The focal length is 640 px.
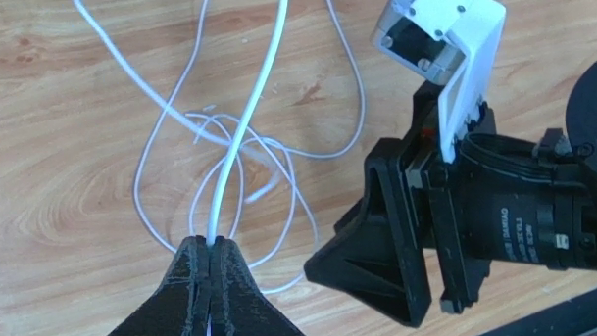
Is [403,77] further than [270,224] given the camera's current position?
Yes

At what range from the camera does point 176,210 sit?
0.412 metres

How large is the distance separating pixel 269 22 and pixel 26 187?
0.199 meters

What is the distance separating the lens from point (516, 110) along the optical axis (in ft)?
1.708

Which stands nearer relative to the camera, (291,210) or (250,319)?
(250,319)

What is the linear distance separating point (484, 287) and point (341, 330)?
120 millimetres

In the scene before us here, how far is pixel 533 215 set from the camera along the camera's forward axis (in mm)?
291

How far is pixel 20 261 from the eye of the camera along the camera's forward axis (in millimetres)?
372

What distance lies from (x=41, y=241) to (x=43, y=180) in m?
0.038

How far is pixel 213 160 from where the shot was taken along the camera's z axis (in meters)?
0.424

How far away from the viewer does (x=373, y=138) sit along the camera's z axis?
471 mm

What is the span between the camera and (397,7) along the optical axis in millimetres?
277

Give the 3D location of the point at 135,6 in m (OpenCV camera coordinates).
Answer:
(-0.108, -0.107, 0.411)

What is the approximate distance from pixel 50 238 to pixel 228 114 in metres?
0.143

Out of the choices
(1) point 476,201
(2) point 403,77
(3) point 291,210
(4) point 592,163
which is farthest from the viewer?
(2) point 403,77

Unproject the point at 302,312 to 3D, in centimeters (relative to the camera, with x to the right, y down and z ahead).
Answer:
(0.1, 9.9, 44.0)

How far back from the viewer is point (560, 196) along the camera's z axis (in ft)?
0.937

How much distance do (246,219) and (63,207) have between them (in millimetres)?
121

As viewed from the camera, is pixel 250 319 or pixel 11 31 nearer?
pixel 250 319

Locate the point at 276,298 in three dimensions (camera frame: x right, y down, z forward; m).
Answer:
(-0.016, 0.089, 0.434)

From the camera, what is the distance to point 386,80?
0.479 metres

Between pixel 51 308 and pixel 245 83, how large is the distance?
0.639 ft

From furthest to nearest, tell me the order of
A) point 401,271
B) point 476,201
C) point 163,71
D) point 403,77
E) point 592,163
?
point 403,77 → point 163,71 → point 401,271 → point 476,201 → point 592,163
